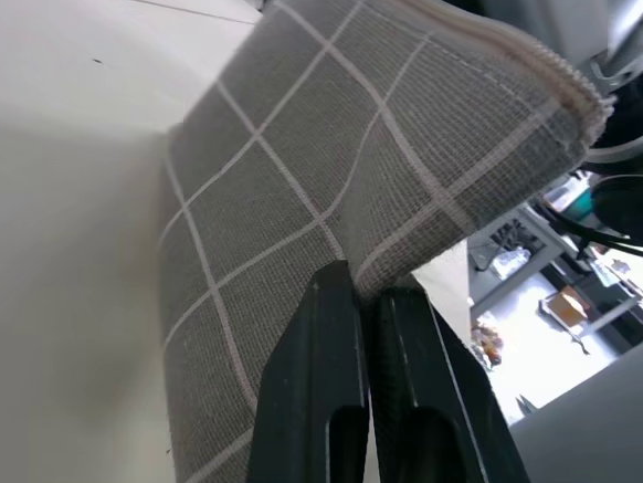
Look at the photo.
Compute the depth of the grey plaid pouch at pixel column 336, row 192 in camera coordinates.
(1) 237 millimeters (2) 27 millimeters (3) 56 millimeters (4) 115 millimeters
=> 4
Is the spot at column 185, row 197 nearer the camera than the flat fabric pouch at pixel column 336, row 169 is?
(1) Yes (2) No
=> 2
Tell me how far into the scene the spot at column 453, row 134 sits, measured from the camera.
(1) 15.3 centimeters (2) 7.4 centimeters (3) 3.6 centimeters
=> 2
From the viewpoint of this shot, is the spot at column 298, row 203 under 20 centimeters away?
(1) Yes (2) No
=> 1
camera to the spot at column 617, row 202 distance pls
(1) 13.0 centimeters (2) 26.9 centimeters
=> 2
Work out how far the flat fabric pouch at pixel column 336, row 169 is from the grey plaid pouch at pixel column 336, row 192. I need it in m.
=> 0.008 meters.
